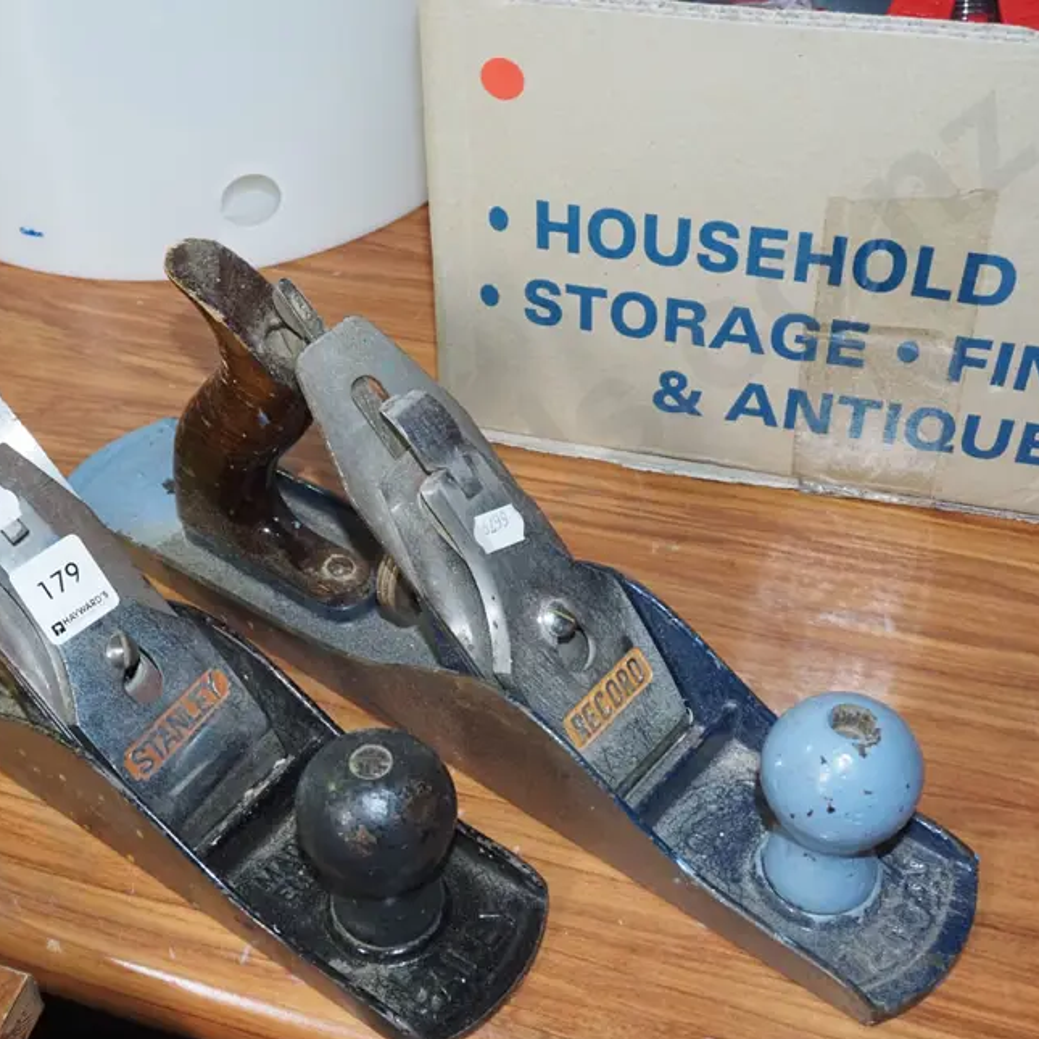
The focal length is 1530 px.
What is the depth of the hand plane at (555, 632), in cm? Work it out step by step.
Edges: (185, 404), (972, 929)
True span ≈ 29.3 cm
Span in pixels = √((972 − 185)² + (929 − 404)²) = 946 px
Distance from the camera = focal length × true span / span in pixels = 1530 × 29.3 / 946 = 47.4 cm
